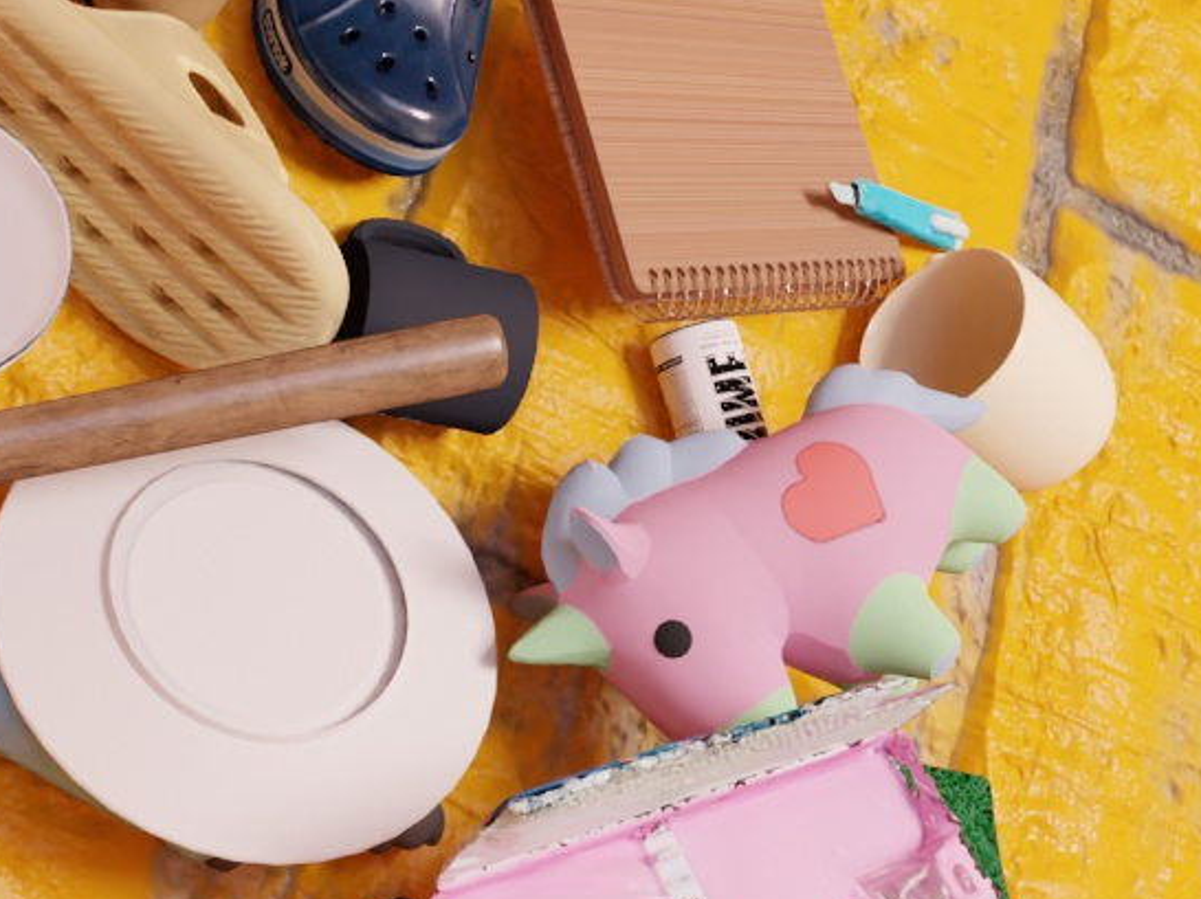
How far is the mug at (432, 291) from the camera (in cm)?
86.8
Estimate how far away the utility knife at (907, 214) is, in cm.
99.8
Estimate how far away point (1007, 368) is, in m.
0.93
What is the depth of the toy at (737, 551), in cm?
84.7
